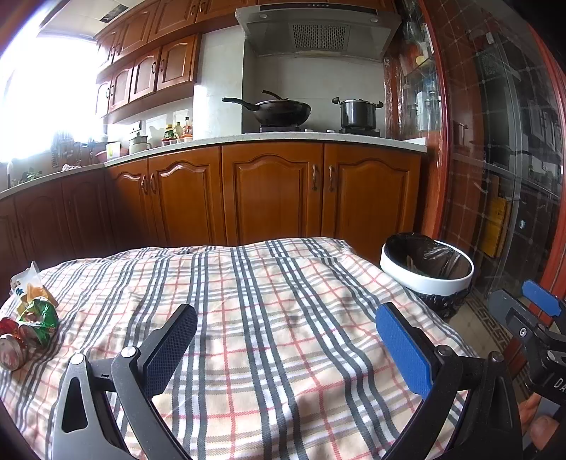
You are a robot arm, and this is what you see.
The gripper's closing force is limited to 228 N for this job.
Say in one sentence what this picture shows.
A gripper reaches over a table with a striped cloth in a kitchen with wooden cabinets.
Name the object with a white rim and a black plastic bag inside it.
It is a trash bin.
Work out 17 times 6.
102
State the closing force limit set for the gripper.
The closing force limit is 228 N.
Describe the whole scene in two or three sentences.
A table covered with a striped cloth fills the foreground, with black gripper jaws reaching in from the bottom and some shiny packages at the left edge. Behind it are brown wooden cabinets and a counter with cookware under a range hood. A bin lined with a black bag stands to the right, near a dark glass-fronted cabinet.
Tell me which of the surface at <321, 92> and the surface at <395, 192> is more distant from the lens. Answer in a sentence.
For the surface at <321, 92> versus the surface at <395, 192>, the deeper object is the surface at <321, 92>.
